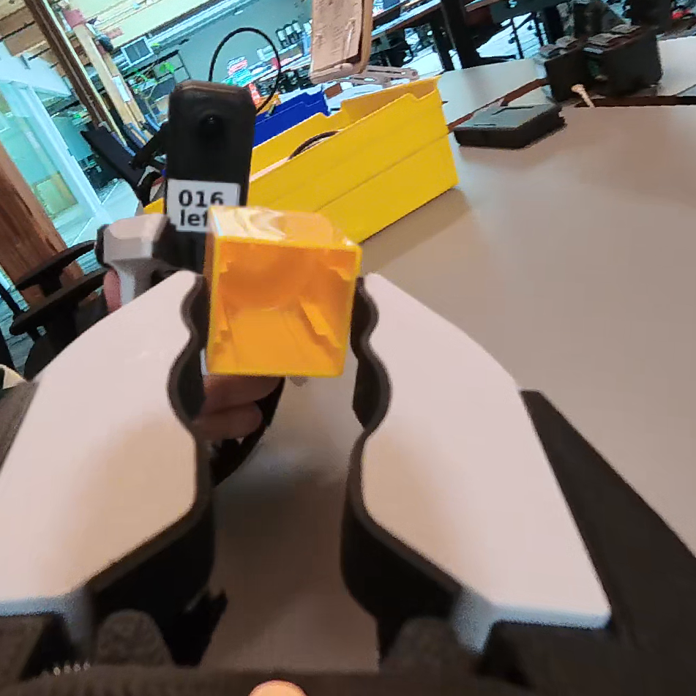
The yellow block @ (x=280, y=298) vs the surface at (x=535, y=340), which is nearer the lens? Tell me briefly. The yellow block @ (x=280, y=298) is nearer.
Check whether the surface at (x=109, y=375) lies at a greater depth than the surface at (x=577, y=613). yes
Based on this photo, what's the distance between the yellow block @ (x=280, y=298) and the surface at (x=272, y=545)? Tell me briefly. My estimate is 17.3 centimetres.
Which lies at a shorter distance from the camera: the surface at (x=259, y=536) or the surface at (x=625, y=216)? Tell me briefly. It's the surface at (x=259, y=536).
